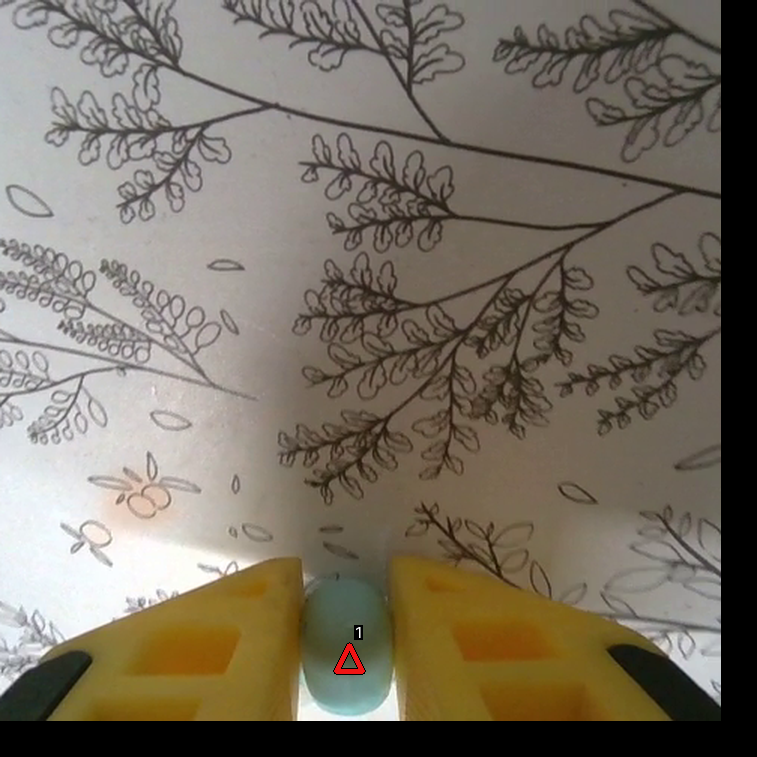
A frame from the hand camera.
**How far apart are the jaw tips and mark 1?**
About 1.3 cm straight-line.

